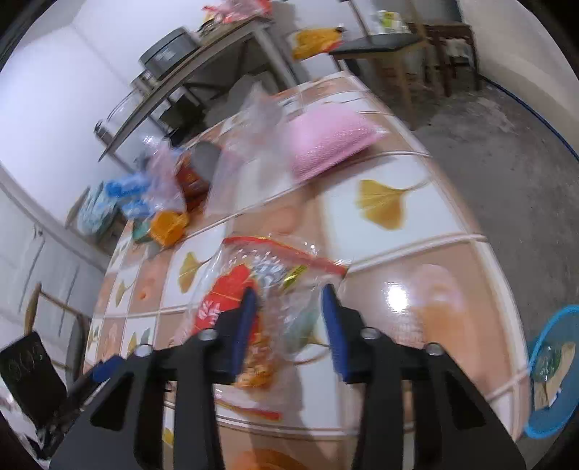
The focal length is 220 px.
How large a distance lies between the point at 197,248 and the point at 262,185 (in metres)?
0.102

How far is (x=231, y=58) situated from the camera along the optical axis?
1295 mm

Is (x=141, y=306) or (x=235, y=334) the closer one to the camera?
(x=235, y=334)

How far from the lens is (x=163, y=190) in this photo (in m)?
0.253

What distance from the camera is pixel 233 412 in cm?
11.4

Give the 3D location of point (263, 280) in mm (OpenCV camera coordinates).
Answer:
(-14, 25, 134)

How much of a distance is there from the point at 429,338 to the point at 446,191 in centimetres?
11.3

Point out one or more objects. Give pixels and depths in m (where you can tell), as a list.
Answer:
- blue mesh basket (550, 369)
- pink pack (326, 145): 0.167 m

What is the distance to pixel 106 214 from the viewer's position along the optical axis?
114.7 centimetres

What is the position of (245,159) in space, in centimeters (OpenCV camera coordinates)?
(-5.9, -11.3, 30.0)

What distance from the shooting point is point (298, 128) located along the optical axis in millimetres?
198

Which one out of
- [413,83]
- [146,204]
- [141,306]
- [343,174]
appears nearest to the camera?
[343,174]

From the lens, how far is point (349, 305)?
0.121 meters

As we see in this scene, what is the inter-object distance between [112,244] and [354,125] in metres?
1.663

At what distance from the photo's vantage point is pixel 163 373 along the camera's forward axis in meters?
0.062

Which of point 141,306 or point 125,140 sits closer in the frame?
point 141,306

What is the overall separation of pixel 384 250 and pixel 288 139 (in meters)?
0.136

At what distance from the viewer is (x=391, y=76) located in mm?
979
